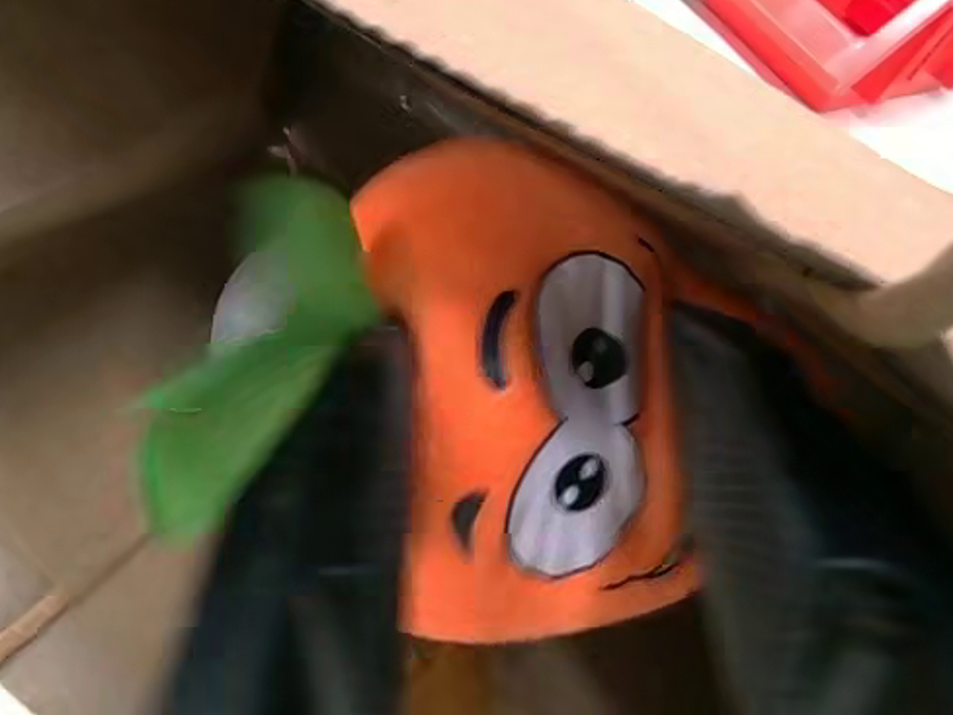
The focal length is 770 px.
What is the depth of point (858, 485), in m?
0.062
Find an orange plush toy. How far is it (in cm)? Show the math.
Position in the image: (534, 389)
Opposite edges: (536, 157), (593, 627)
Size in the image = √((593 - 536)² + (627 - 157)²) = 473 px
Physical size ≈ 6.3 cm
Distance = focal length · physical size / size in the image = 770 · 6.3 / 473 = 10.3 cm
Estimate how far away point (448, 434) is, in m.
0.095
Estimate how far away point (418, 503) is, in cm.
9.5
